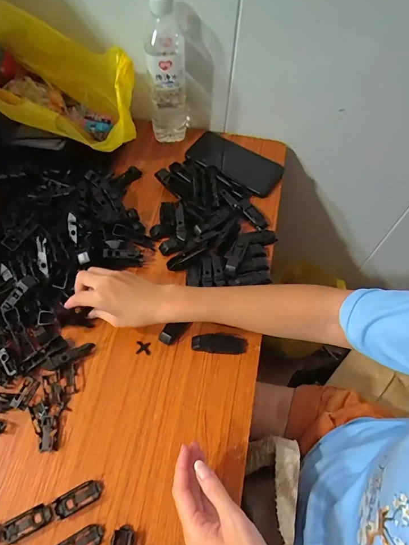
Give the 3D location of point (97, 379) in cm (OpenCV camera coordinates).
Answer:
(-13.7, 13.7, 42.0)

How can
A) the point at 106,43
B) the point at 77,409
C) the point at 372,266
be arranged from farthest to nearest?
the point at 372,266 → the point at 106,43 → the point at 77,409

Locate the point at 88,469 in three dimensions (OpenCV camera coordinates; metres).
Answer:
(-0.131, 0.223, 0.365)

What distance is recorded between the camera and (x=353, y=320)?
33.7 cm

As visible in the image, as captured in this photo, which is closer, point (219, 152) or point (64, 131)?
point (64, 131)

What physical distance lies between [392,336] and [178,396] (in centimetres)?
24.5

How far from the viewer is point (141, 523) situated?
34.2 cm

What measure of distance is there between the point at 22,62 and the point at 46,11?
3.49 inches

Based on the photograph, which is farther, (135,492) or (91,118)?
(91,118)

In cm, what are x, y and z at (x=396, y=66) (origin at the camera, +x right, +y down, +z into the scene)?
(15.0, -16.1, 28.5)

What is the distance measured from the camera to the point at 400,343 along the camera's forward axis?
0.304 metres

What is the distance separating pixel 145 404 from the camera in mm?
406

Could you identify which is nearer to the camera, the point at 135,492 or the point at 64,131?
the point at 135,492

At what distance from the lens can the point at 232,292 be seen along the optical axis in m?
0.396

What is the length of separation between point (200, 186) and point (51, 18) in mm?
381

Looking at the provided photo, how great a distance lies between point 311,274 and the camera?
93.5 cm

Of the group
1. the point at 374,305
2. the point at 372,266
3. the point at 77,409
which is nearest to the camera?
the point at 374,305

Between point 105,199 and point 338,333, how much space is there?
38.8cm

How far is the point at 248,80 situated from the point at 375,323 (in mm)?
458

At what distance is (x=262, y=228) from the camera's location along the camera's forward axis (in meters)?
0.547

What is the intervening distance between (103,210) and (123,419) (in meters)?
0.311

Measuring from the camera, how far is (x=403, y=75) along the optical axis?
0.300 metres

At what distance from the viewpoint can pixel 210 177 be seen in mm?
563
